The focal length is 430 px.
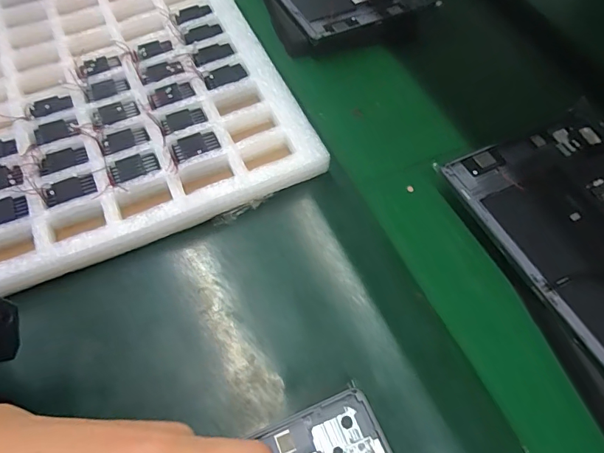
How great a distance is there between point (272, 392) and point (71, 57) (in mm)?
375

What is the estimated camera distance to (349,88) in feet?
1.459

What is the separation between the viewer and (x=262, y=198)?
0.362 meters

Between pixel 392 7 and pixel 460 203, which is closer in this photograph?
pixel 460 203

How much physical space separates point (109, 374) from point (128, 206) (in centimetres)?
13.6

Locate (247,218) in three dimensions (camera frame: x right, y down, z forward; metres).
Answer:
(-0.047, -0.006, 0.363)

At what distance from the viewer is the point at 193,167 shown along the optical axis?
0.354 meters

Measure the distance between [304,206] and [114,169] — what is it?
0.164 meters

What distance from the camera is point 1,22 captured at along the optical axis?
1.448 feet

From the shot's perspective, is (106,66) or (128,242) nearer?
(128,242)

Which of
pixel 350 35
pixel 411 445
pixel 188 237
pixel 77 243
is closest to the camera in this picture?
pixel 411 445

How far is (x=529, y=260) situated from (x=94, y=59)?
43.6 cm

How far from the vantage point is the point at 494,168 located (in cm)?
37.8

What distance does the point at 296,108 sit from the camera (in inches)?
15.03

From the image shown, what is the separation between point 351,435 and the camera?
0.877ft

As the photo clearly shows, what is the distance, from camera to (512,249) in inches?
13.35

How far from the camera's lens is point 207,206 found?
0.341 meters

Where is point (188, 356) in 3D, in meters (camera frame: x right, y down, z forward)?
(-0.082, 0.094, 0.306)

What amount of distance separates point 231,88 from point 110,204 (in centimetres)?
15.1

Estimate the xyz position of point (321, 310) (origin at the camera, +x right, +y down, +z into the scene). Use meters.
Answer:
(0.014, 0.063, 0.325)

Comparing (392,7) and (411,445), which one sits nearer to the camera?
(411,445)

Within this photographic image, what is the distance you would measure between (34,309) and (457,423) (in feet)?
1.039

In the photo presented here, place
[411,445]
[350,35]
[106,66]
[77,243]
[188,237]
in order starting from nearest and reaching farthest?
[411,445] → [77,243] → [188,237] → [106,66] → [350,35]
